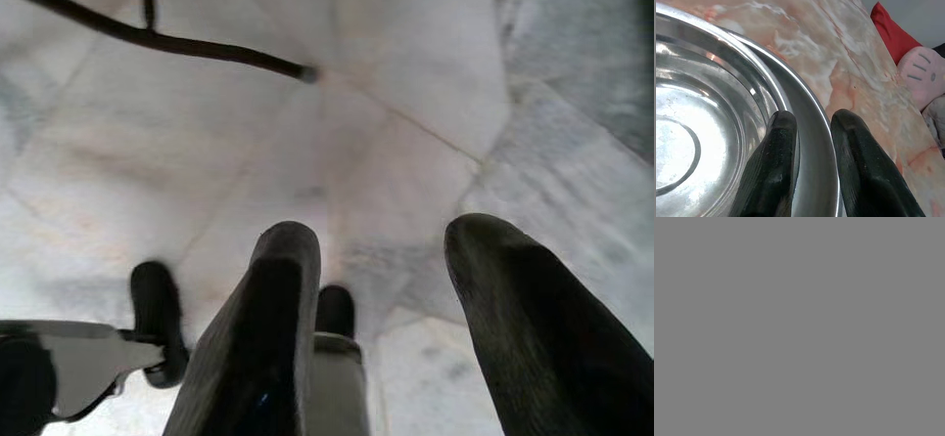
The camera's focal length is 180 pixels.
What's the distance to the plate at 814,149 from the camera position? 15.4 cm
If I'm looking through this camera, how far away is the steel bowl at 696,135? 12.3 cm
Estimate how far from the lens the point at 739,69 is. 12.4 cm
Distance between the plate at 814,149 and the steel bowl at 696,135 please 8.8 cm
So how far away from us is the point at 692,158 in this picture? 11.6 cm
is the camera less than 7 cm away from the point at 696,176 No
From the point at 739,69, how far is the point at 692,158? 6.5 cm
what is distance of the point at 912,126 to the camera 32.4 cm
